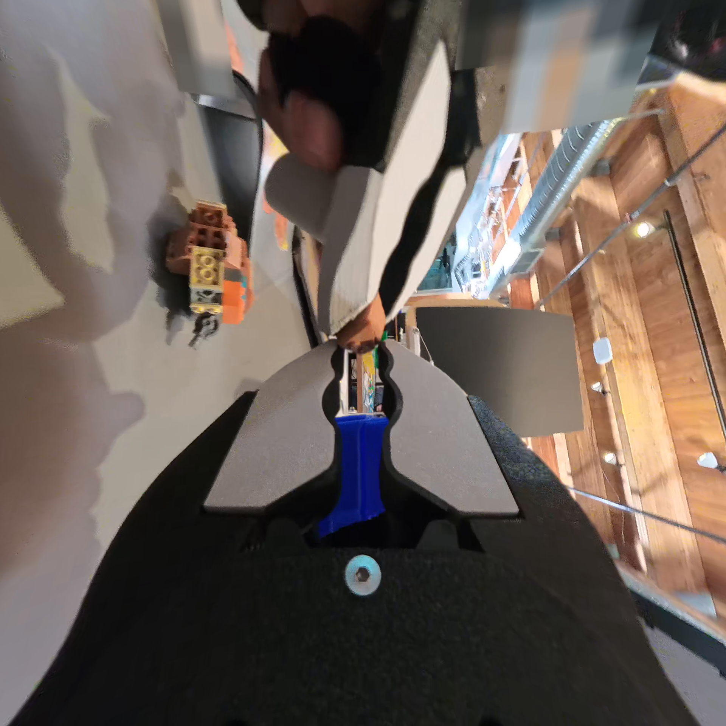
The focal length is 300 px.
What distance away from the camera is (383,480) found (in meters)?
0.076

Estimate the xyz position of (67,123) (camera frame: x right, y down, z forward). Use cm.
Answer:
(-12.5, -10.2, 12.9)

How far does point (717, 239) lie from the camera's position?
2.058 meters

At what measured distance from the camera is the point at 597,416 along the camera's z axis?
13.287 feet

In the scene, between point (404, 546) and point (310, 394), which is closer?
point (310, 394)

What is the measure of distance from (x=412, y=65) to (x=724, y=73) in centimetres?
10.2

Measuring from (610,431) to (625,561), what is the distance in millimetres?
1508

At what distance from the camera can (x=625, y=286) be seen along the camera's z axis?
3285 mm

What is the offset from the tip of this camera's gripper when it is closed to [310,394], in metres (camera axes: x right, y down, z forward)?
(-0.016, 0.018, -0.050)

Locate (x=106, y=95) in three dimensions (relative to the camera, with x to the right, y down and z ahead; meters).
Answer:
(-0.124, -0.129, 0.147)

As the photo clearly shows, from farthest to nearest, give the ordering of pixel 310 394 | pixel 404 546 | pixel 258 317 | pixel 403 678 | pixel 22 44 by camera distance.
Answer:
pixel 258 317, pixel 404 546, pixel 22 44, pixel 310 394, pixel 403 678

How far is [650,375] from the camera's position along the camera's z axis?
10.037 ft

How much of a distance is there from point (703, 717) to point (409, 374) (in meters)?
0.732

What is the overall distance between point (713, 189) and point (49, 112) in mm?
3459

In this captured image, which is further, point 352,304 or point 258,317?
point 258,317

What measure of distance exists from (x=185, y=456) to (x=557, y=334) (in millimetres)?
836

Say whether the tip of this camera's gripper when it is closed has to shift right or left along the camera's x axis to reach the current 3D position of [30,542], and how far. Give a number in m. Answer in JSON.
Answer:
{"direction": "left", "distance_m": 0.120}

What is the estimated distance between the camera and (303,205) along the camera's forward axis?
112 mm

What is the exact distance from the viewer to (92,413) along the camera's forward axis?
13.4cm

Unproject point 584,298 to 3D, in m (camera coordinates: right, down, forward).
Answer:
(3.068, -0.890, 4.228)

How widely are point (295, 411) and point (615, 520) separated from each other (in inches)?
203.80

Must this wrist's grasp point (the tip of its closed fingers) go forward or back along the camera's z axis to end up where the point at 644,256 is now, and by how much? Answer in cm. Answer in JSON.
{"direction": "forward", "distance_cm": 300.2}

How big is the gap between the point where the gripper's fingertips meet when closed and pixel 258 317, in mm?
182

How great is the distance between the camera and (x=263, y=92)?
0.113 m

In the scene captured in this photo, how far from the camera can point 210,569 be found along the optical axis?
0.164 ft

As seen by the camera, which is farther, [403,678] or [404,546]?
[404,546]

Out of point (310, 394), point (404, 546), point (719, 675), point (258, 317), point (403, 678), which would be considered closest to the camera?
point (403, 678)
